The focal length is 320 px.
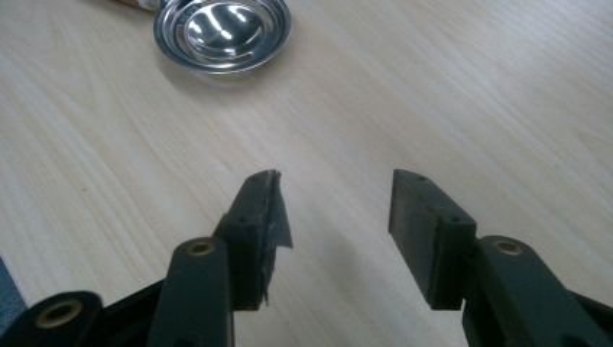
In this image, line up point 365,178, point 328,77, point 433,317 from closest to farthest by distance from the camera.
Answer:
point 433,317 → point 365,178 → point 328,77

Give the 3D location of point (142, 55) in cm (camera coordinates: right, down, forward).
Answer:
(-9.4, -6.8, 18.0)

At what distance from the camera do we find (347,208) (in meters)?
0.154

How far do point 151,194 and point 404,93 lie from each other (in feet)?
0.479

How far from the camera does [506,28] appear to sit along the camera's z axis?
8.08 inches

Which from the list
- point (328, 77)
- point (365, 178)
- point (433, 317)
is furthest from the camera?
point (328, 77)

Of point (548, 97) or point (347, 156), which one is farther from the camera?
point (548, 97)

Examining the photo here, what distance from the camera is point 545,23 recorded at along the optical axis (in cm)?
20.9

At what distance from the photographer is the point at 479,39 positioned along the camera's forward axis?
7.88 inches

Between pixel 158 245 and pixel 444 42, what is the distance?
0.200 metres

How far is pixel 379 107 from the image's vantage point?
0.176 meters

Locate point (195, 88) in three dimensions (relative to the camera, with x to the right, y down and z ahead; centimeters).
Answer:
(-6.1, -4.7, 17.4)

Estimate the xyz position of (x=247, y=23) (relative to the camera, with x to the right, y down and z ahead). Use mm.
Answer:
(-34, -88, 185)

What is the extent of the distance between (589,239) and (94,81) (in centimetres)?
27.0

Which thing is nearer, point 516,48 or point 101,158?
point 101,158

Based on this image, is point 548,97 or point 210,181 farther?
point 548,97

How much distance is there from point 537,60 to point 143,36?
0.795 ft

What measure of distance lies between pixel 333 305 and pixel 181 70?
149 mm

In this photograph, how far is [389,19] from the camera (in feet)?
0.662

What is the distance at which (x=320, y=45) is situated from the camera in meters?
0.190

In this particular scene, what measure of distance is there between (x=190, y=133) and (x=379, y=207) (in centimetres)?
10.4

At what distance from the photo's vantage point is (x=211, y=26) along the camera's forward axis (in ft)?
0.599

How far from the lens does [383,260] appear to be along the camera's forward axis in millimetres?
145
